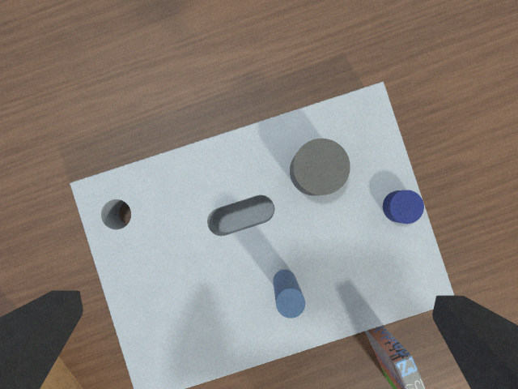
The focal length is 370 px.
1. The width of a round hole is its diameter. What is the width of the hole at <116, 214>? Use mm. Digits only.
18
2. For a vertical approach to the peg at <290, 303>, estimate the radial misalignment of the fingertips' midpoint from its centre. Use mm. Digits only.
23
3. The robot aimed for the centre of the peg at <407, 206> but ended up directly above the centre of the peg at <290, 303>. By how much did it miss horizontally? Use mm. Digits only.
79
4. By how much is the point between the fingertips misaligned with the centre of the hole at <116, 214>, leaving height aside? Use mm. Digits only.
87
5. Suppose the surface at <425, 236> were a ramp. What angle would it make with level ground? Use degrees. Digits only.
0
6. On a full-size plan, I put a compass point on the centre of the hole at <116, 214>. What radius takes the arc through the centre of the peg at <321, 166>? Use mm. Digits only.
119
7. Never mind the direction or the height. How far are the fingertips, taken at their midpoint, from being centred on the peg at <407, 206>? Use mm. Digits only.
84
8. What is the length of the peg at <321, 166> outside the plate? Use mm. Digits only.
26
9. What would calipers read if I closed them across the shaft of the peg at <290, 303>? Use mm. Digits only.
13
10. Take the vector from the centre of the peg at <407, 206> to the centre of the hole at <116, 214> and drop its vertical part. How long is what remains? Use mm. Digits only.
164
